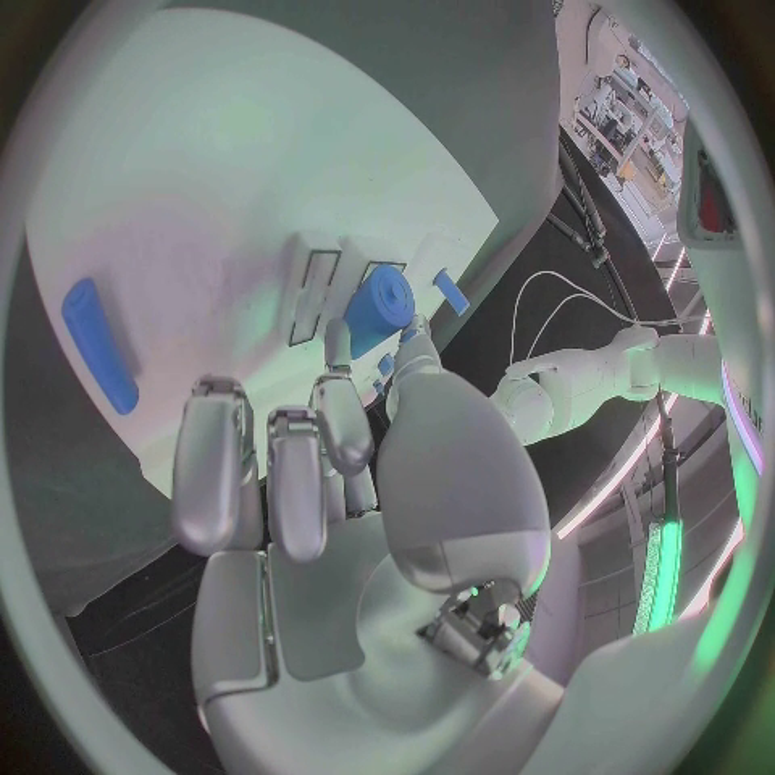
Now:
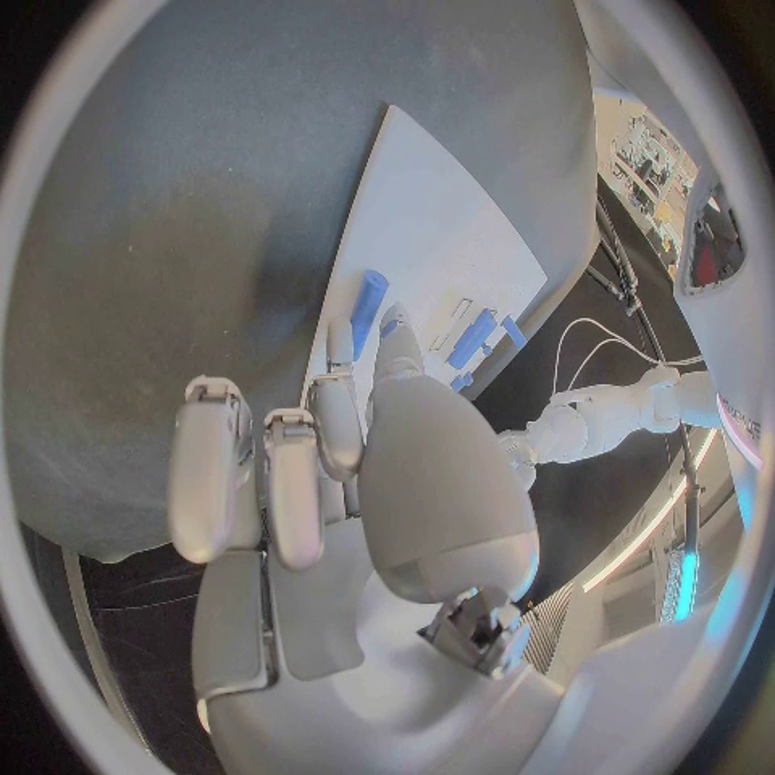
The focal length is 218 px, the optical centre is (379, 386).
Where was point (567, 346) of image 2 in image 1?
[525, 304]
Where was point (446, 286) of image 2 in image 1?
[279, 242]
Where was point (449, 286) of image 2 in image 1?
[288, 240]
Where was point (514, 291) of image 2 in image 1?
[445, 238]
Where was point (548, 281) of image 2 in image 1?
[500, 228]
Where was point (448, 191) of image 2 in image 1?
[181, 63]
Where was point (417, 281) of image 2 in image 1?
[197, 253]
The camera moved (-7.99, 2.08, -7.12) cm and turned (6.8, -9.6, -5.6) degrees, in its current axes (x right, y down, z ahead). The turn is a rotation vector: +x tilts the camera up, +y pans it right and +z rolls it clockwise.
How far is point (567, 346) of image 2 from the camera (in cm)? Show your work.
Same point in image 1: (525, 304)
Lens distortion: too large to triangulate
Estimated depth ≈ 57.0 cm
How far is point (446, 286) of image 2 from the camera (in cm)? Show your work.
Same point in image 1: (279, 242)
Lens distortion: too large to triangulate
Estimated depth ≈ 16.7 cm
